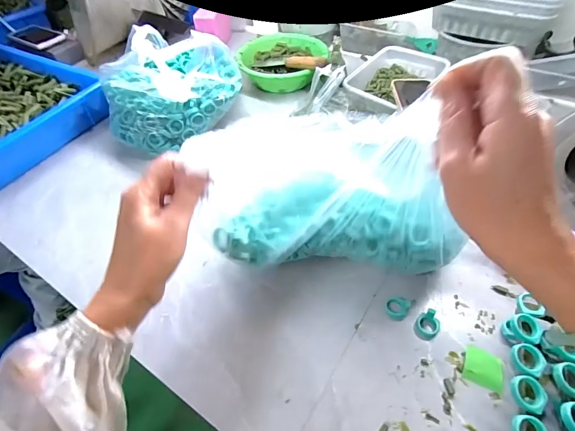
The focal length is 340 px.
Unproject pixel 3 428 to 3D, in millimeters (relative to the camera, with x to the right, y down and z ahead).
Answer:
(-178, 134, 207)

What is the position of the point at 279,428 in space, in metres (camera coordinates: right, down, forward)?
(-0.009, 0.219, 0.352)

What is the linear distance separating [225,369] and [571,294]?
0.317 m

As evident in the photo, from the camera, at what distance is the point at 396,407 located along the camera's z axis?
36.0cm

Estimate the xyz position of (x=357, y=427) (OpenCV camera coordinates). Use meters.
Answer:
(0.070, 0.215, 0.349)

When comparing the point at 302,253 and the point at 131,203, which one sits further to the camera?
the point at 302,253

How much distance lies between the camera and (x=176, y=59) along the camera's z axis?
1.870 ft

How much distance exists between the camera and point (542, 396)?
1.022ft

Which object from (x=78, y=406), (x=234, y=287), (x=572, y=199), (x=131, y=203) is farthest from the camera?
(x=572, y=199)

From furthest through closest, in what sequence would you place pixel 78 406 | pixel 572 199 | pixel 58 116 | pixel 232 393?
pixel 58 116, pixel 572 199, pixel 232 393, pixel 78 406

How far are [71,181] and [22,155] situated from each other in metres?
0.107

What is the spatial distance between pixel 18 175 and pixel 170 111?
0.310 metres

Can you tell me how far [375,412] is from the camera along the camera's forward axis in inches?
14.08

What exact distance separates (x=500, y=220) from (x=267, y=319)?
0.933 ft

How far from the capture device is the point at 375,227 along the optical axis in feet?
1.269

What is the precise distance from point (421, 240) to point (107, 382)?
1.026ft

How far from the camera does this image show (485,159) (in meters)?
0.203

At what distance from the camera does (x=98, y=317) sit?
0.238 m

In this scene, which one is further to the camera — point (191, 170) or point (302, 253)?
point (302, 253)

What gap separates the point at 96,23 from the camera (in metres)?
0.790

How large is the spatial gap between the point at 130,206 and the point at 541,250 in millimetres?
280

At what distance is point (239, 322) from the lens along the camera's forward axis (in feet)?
1.337

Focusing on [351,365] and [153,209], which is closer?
[153,209]
